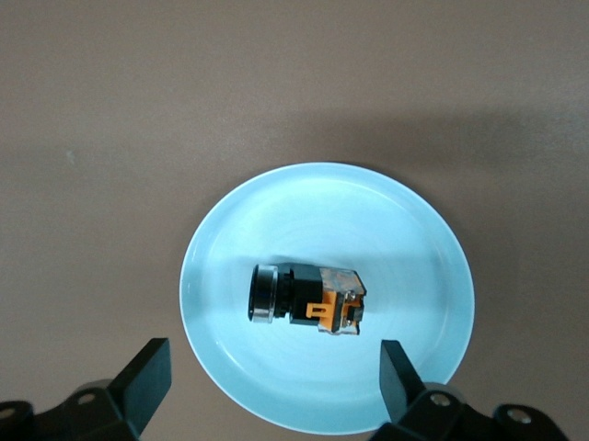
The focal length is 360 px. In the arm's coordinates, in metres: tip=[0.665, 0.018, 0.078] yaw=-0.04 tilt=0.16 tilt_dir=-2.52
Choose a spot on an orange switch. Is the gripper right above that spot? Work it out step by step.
Orange switch: pixel (309, 299)
Where the gripper would land: (289, 316)
Gap right in the picture ≈ 0.013 m
Gap up in the picture ≈ 0.012 m
Picture right, in the arm's axes = (cos(yaw), sin(yaw)) = (cos(-0.04), sin(-0.04)) = (0.999, -0.040)
Picture up, in the arm's axes = (-sin(yaw), cos(yaw)) = (0.040, 0.999)
Move = gap right × picture right + gap up × picture up = 0.013 × (0.999, -0.040) + 0.012 × (0.040, 0.999) = (0.013, 0.011) m
Target = tip + move = (0.665, 0.018) + (0.013, 0.011) = (0.678, 0.029) m
Distance to move = √(0.013² + 0.011²) = 0.017 m
Lined up (within 0.02 m)? 0.017 < 0.02, so yes
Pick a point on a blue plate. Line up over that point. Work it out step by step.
Blue plate: pixel (406, 231)
Where the gripper would land: (289, 316)
Gap right in the picture ≈ 0.069 m
Gap up in the picture ≈ 0.046 m
Picture right, in the arm's axes = (cos(yaw), sin(yaw)) = (cos(-0.04), sin(-0.04)) = (0.999, -0.040)
Picture up, in the arm's axes = (-sin(yaw), cos(yaw)) = (0.040, 0.999)
Move = gap right × picture right + gap up × picture up = 0.069 × (0.999, -0.040) + 0.046 × (0.040, 0.999) = (0.071, 0.043) m
Target = tip + move = (0.665, 0.018) + (0.071, 0.043) = (0.736, 0.061) m
Distance to move = √(0.071² + 0.043²) = 0.083 m
Lined up before the move (within 0.02 m)? 0.083 ≥ 0.02, so no
